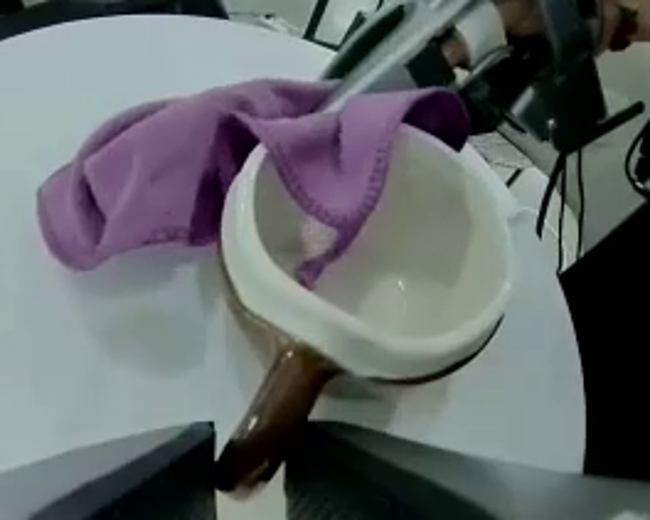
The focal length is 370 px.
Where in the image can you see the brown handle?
(267, 395)

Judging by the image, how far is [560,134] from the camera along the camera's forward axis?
0.182 metres

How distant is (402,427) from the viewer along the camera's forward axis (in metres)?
0.181

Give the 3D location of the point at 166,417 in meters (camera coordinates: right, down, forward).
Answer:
(-0.069, 0.073, 0.150)

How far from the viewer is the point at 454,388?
0.201 meters

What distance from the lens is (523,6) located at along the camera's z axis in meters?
0.145

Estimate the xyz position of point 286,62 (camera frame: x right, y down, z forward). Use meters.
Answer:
(-0.027, -0.165, 0.287)

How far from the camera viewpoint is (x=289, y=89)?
171mm

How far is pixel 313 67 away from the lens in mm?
296

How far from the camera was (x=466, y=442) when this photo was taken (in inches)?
7.39

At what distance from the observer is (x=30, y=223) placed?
6.29 inches
